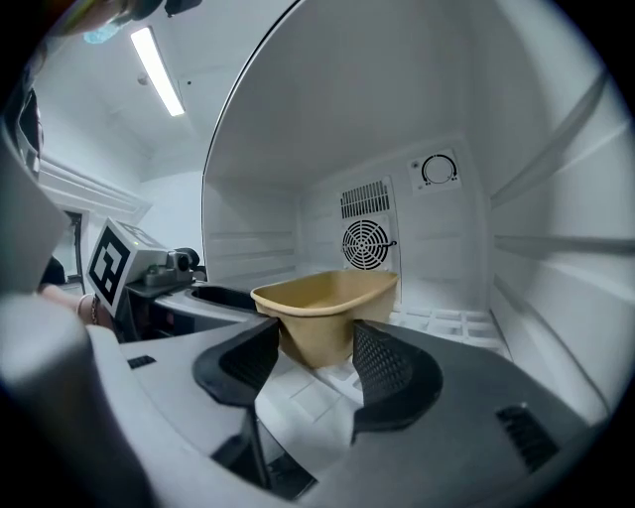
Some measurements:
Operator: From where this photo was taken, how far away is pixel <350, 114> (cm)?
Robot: Seen from the camera, pixel <350, 114> lies at a depth of 12 centimeters.
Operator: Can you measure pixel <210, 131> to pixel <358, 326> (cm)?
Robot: As the crow flies, pixel <210, 131> to pixel <358, 326> is 370 centimeters.
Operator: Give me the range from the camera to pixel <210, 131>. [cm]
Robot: The z-distance from the camera to pixel <210, 131> is 205 centimeters.
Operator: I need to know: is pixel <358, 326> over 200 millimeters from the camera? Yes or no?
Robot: no
